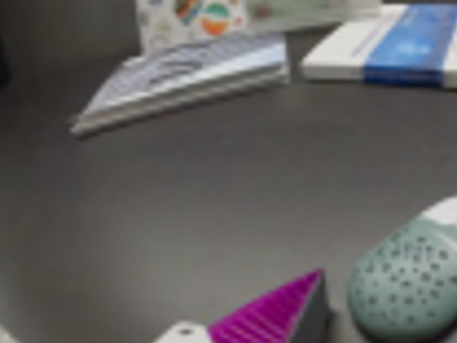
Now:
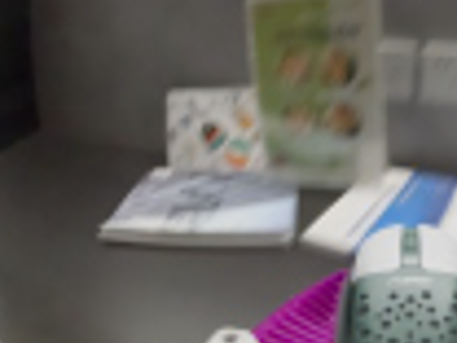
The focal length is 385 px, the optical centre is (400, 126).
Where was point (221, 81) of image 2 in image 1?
out of view
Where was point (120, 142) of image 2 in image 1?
[92, 54]
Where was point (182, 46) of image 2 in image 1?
out of view
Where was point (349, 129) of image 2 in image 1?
out of view
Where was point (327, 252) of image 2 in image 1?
[331, 74]
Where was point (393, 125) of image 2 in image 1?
out of view
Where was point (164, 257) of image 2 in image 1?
[146, 127]
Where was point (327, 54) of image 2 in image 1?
out of view
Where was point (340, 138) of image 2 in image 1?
out of view
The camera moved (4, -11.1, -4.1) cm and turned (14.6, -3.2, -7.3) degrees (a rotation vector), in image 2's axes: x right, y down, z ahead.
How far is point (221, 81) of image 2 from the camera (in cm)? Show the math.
Match in image 1: out of view, so can't triangulate
Estimated depth ≈ 66.8 cm
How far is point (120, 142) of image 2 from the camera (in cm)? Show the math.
Match in image 1: (92, 54)
Lens distortion: too large to triangulate
Estimated depth ≈ 73.4 cm
